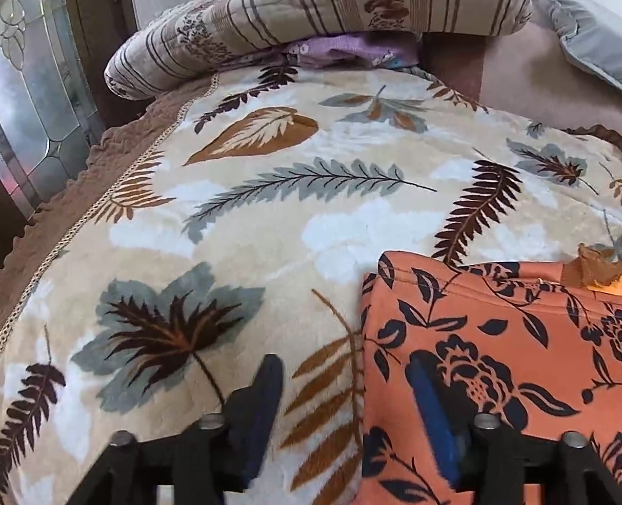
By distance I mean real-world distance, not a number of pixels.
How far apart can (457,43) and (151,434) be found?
2.212 feet

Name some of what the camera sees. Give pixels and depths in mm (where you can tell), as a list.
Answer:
- glass door (3, 98)
- leaf-print blanket (255, 215): 286 mm
- purple cloth (346, 51): 411 mm
- striped bolster (316, 15): 360 mm

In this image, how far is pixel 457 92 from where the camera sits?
17.77 inches

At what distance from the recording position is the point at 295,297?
0.226 m

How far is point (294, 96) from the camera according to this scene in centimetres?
44.5

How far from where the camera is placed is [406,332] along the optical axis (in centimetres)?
18.0

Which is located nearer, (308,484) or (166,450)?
(166,450)

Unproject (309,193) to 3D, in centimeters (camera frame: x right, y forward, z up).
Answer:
(-0.2, 30.1, 5.7)

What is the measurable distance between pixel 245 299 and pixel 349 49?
1.324ft

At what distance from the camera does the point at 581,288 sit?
198mm

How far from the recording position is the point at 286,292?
0.229 meters

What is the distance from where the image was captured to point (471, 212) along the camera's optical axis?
0.284 meters

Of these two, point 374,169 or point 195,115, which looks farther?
point 195,115

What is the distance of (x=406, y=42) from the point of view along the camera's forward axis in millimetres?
436

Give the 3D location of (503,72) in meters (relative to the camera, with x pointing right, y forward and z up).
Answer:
(0.328, 0.417, 0.336)

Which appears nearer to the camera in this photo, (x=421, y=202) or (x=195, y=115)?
(x=421, y=202)

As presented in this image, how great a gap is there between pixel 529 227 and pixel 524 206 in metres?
0.033

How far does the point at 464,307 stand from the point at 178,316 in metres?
0.203
